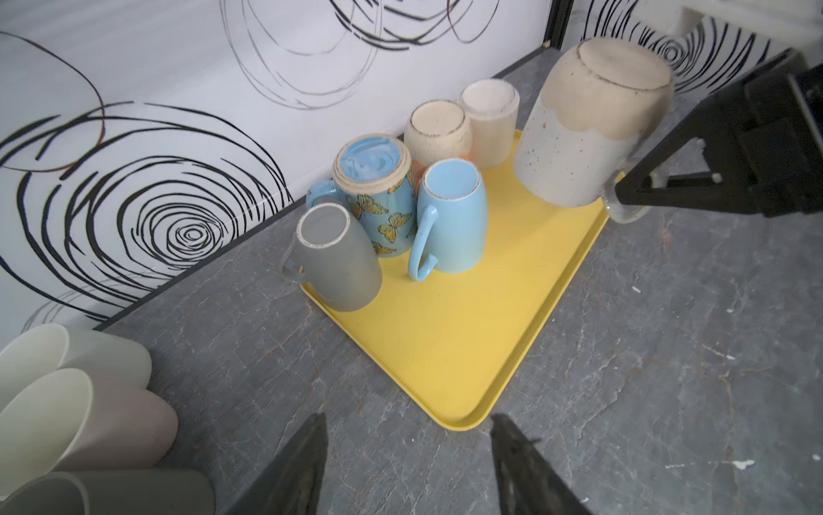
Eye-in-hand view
Nudging the speckled mug seen at x=579, y=147 so it sits nearer the image's vertical centre line means moving it which way, left or right?
Left.
To set a block down between the speckled mug seen at x=579, y=147 and the butterfly mug seen at x=387, y=213 in the image, which side of the butterfly mug seen at x=387, y=213 should it go on, right or left?
Right.
